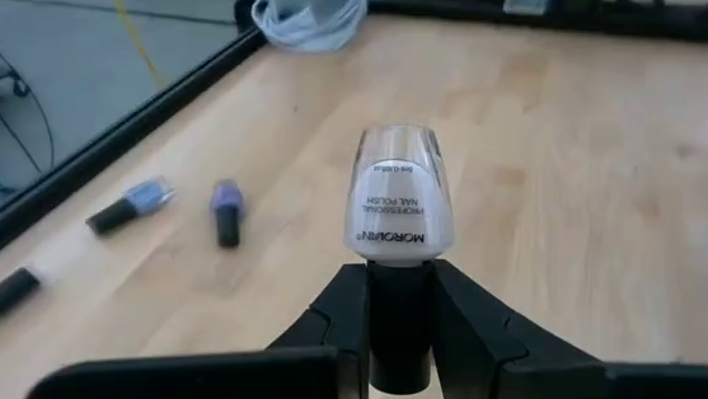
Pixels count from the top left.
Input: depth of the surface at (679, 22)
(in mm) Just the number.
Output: 457
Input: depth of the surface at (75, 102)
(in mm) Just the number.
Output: 2214
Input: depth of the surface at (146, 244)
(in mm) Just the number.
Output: 303
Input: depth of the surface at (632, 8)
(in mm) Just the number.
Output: 486
